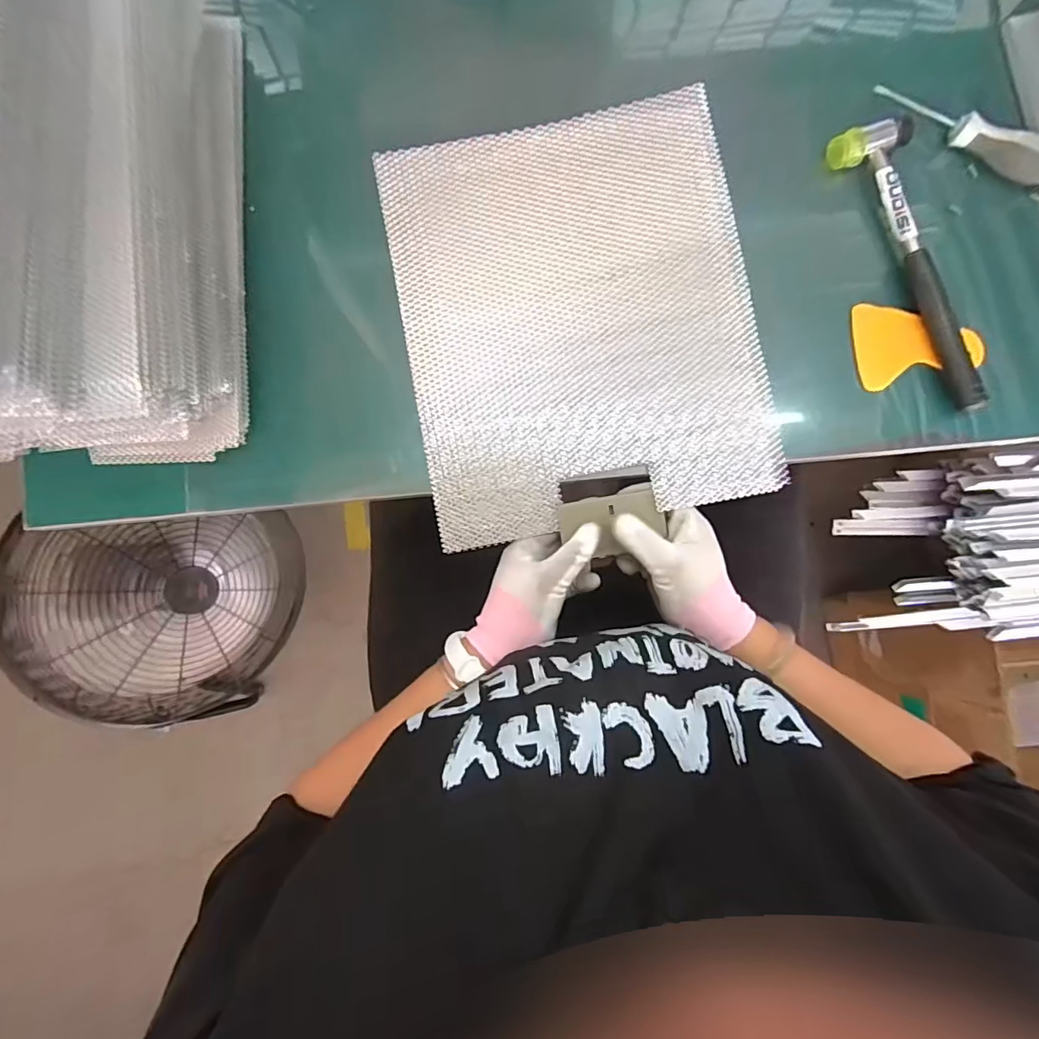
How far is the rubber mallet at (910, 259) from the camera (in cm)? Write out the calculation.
Opposite edges: (879, 120), (960, 411)
True size ~ 24.2 cm
Size in pixels = sqrt((960 - 879)**2 + (411 - 120)**2) = 302 px
Focal length ~ 520 px
Depth = focal length * true size / size in pixels = 520 * 24.2 / 302 = 41.7 cm
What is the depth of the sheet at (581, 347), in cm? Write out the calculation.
Opposite edges: (583, 114), (662, 509)
True size ~ 32.6 cm
Size in pixels = sqrt((662 - 583)**2 + (509 - 114)**2) = 403 px
Depth = focal length * true size / size in pixels = 520 * 32.6 / 403 = 42.1 cm
